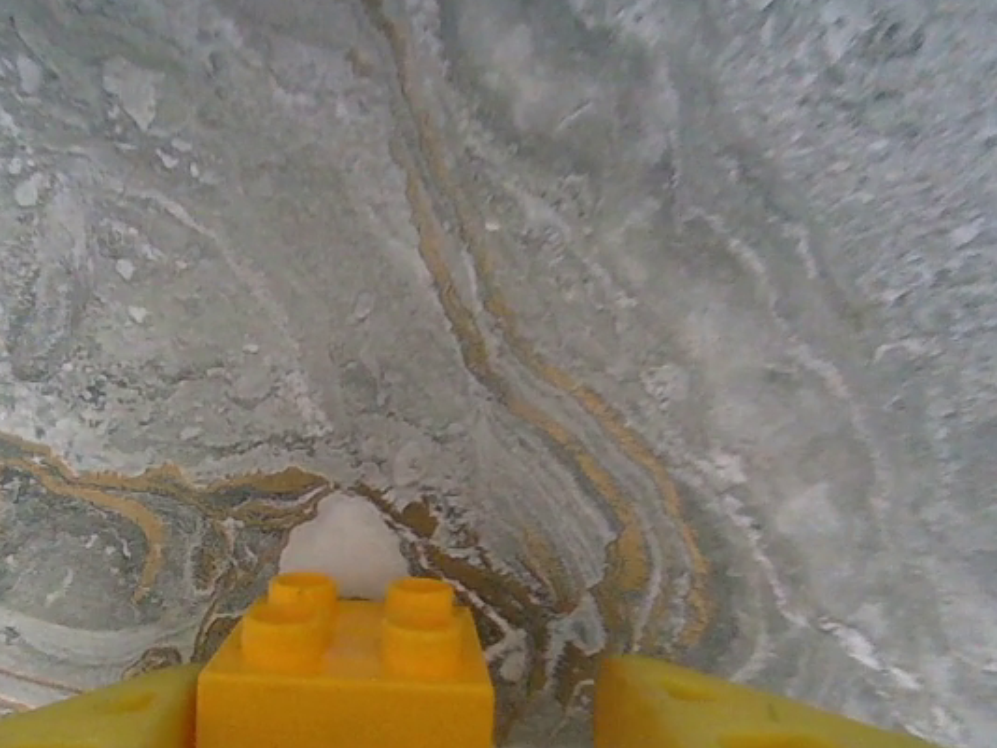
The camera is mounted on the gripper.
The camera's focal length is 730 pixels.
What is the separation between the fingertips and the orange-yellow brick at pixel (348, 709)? 23 mm
